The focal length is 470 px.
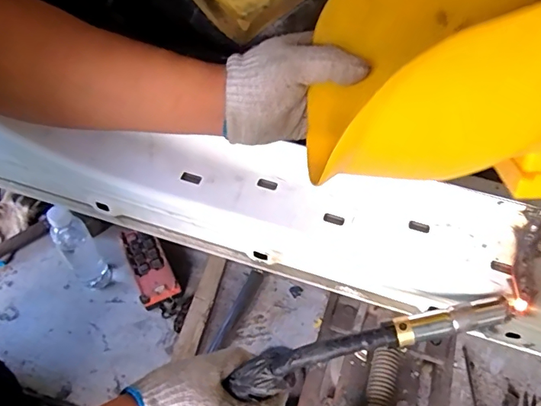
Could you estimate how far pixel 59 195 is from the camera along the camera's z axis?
0.574m

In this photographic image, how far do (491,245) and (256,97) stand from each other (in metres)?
0.251

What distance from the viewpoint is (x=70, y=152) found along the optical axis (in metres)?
0.479

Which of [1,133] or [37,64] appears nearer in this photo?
[37,64]

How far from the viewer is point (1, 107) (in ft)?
1.333

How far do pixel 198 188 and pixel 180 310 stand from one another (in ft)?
1.514

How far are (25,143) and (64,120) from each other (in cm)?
9.4

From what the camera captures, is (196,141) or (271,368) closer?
(271,368)

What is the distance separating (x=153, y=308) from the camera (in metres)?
0.876

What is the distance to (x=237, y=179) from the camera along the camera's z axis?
0.473 metres

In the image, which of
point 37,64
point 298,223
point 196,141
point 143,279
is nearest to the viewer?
point 37,64

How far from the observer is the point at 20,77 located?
1.262 feet

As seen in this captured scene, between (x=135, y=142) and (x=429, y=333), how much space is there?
0.340 metres

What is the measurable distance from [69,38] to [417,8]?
300mm

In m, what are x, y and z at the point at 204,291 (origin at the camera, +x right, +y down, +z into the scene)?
(-0.120, 0.164, 0.884)

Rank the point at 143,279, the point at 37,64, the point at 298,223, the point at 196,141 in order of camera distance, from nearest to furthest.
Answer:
the point at 37,64 → the point at 298,223 → the point at 196,141 → the point at 143,279

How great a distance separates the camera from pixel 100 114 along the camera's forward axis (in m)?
0.410

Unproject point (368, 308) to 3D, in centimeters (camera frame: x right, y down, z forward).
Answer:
(12.2, 13.2, 58.0)

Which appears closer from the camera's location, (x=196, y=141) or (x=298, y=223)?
(x=298, y=223)

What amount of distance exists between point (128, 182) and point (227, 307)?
458mm

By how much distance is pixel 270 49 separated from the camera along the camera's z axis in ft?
1.300

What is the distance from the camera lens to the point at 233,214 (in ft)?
1.485

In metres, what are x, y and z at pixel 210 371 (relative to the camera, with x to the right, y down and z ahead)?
(-0.055, 0.156, 0.440)
